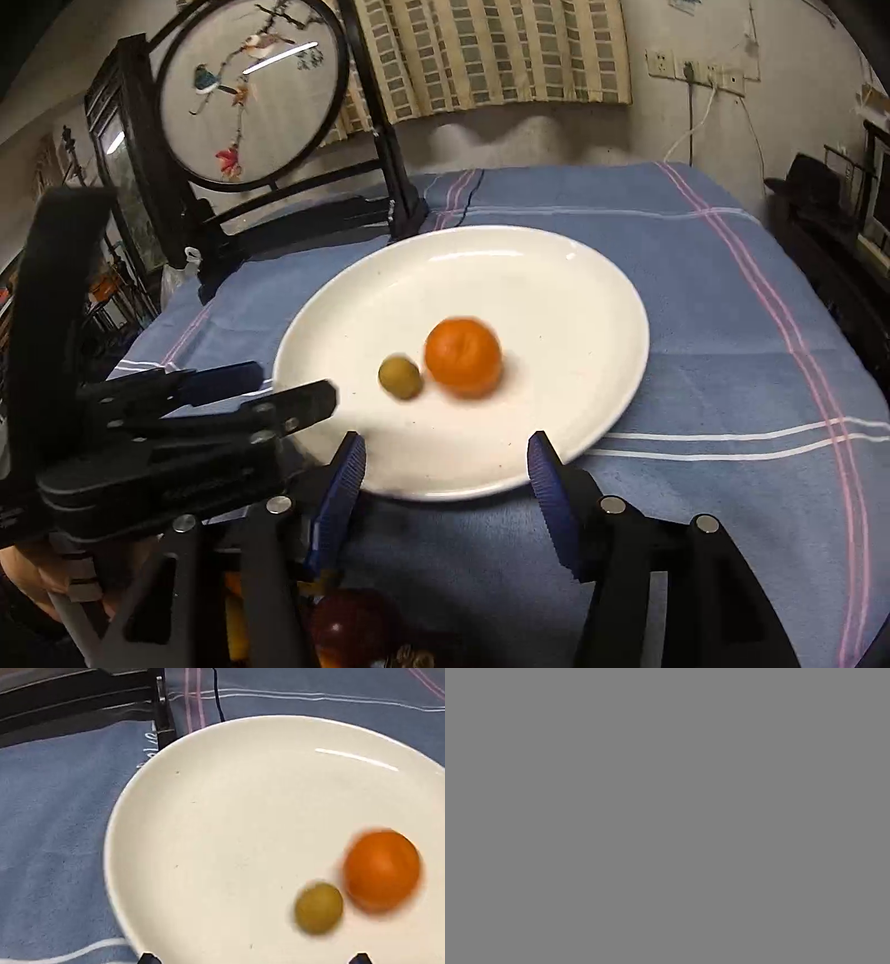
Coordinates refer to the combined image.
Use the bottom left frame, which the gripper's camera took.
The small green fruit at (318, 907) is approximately 2.5 cm in width.
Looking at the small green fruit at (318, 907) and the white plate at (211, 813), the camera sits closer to the small green fruit.
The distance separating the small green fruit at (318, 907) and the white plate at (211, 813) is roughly 10.3 cm.
